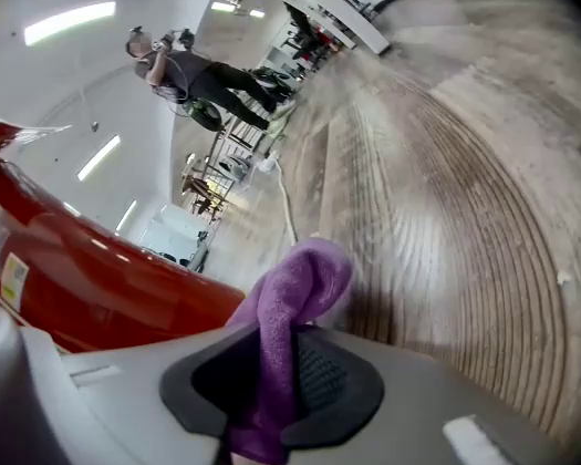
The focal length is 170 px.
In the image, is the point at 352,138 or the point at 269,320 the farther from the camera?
the point at 352,138

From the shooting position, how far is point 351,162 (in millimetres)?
226

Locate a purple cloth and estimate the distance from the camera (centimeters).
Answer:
(290, 318), 9.2 centimeters

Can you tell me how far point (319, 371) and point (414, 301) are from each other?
70 mm

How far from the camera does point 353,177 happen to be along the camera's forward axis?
20.6cm

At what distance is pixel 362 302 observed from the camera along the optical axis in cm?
11.7

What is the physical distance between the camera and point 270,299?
9.5 cm

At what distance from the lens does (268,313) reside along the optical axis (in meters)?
0.091

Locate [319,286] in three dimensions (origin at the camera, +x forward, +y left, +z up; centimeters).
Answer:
(10.7, -1.9, -3.5)

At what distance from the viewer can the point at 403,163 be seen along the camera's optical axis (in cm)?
14.5

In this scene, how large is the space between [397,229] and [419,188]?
40 mm

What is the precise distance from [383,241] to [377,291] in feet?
0.134

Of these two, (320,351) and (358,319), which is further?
(358,319)

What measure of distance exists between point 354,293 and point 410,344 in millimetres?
57

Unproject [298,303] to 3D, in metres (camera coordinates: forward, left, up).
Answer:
(0.097, -0.005, -0.044)

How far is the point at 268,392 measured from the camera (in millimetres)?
73

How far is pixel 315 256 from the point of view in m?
0.108
